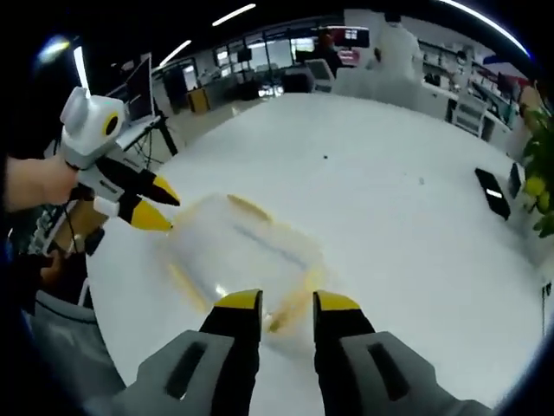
Hey, which is nearer the camera, the point at (322, 91) or the container near (238, 251)?
The container near (238, 251)
For this photo, is the point at (290, 59) or the point at (236, 281) closer to the camera?
The point at (236, 281)
Distance of the point at (290, 59) relative to the container near (238, 251), in centimeters?
About 485.3 centimetres
What is the distance between the camera and the point at (185, 264), in centimeters?
About 24.0 centimetres
Depth of the point at (418, 248) from the viewer, in centimeters?
About 20.0 centimetres
does the camera sit more than 10 centimetres from the point at (259, 269)
(Y/N)
Y
How far away does the point at (210, 152) sit from the point where this was shot, in centimeters?
About 47.9 centimetres
What's the 3D distance the point at (185, 264) to the point at (418, 248), in centimeters?
About 33.7 centimetres
